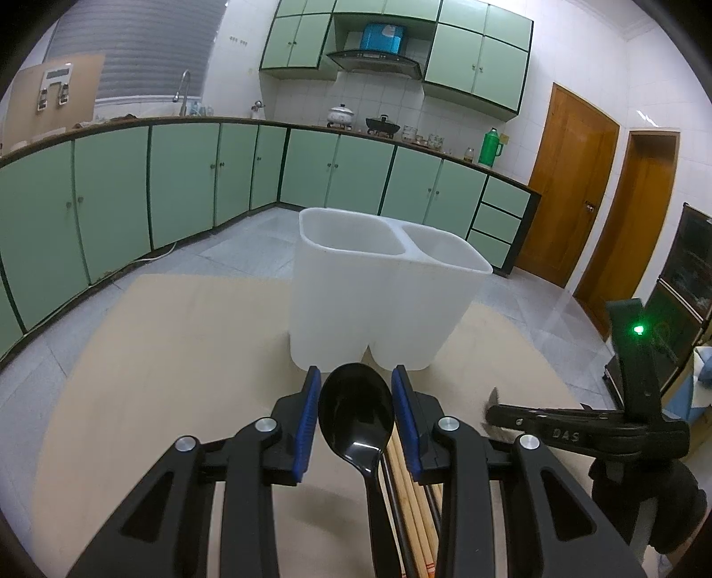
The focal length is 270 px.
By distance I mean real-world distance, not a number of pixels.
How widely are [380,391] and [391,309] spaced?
0.345 feet

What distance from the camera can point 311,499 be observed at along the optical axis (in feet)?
0.453

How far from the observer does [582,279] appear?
2.144 m

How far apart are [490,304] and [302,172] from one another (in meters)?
1.819

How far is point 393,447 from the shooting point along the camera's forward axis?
0.587 feet

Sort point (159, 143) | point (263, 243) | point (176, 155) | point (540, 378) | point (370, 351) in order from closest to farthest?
point (370, 351) < point (540, 378) < point (159, 143) < point (176, 155) < point (263, 243)

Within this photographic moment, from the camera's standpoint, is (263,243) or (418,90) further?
(418,90)

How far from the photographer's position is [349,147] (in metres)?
1.921

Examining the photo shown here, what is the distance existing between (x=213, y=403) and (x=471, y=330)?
12.21 inches

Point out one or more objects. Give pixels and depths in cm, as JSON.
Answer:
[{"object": "black spoon", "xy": [356, 413], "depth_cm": 10.2}, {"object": "beige table", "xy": [169, 355], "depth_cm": 19.8}, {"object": "white two-compartment utensil holder", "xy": [382, 289], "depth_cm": 18.2}]

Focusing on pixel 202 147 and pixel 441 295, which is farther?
pixel 202 147

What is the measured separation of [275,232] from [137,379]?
177.6cm

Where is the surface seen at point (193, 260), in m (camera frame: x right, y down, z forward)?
(-0.887, -0.228, 1.288)

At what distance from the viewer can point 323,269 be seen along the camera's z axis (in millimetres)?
162

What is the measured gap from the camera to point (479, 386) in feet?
0.835

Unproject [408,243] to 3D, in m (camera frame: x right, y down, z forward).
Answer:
(0.038, -0.042, 0.189)

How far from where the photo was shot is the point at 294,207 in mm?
2348

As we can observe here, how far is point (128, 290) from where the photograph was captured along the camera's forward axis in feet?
0.817
